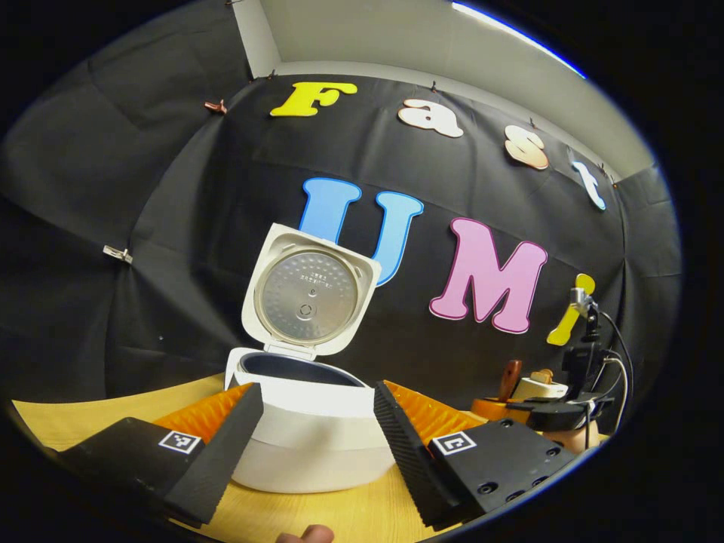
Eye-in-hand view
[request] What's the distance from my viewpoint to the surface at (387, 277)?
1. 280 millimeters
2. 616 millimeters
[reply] 2
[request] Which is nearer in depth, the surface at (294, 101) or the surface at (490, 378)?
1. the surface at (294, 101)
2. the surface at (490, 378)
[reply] 2
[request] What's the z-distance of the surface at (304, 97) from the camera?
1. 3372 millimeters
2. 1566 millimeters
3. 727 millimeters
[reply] 3
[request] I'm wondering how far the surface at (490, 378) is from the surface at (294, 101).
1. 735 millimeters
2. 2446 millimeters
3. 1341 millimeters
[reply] 3
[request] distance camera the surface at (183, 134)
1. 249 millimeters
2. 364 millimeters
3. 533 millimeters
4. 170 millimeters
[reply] 3
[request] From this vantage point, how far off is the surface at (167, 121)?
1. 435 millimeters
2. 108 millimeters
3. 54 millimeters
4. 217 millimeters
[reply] 1
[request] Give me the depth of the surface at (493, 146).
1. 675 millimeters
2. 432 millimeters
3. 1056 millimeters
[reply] 1
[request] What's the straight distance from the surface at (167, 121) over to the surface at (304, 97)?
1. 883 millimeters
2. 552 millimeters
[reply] 2
